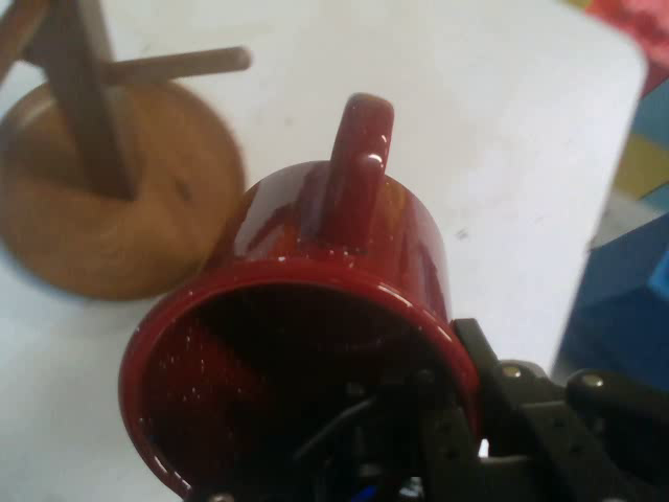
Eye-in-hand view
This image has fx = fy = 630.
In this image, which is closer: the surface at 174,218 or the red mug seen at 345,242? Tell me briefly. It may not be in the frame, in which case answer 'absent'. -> The red mug seen at 345,242 sits closer.
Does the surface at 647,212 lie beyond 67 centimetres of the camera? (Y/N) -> Y
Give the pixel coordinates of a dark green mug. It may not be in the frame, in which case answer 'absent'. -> absent
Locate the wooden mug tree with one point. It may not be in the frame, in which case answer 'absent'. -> 105,178
